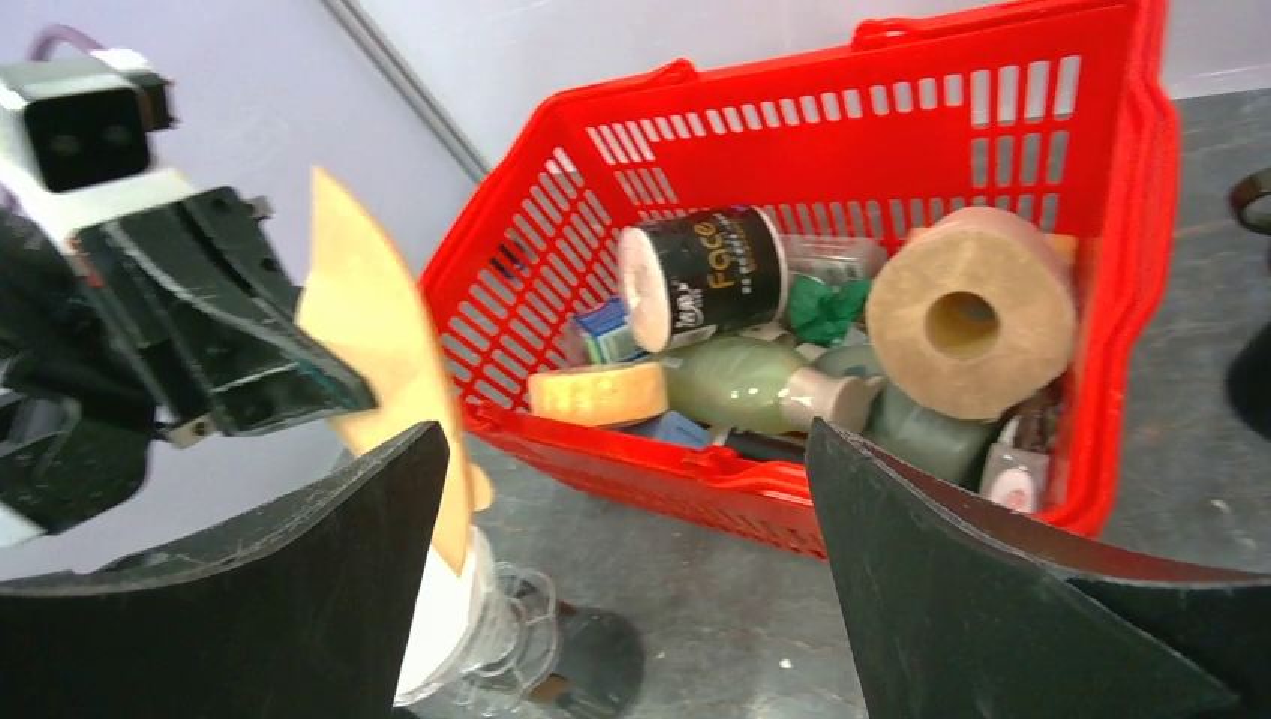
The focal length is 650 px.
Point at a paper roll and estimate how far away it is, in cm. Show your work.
Position in the image: (968, 307)
Opposite edges: (920, 235), (1027, 396)
Size in the image = sqrt((1027 - 920)^2 + (396 - 235)^2) = 193 px
Real size ≈ 11.1 cm
Depth = focal length * real size / size in the image = 650 * 11.1 / 193 = 37.4 cm
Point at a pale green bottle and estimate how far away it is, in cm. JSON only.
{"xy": [744, 382], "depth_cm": 48.0}
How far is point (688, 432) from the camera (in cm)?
48.8
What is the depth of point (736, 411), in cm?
48.2
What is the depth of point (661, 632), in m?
0.512
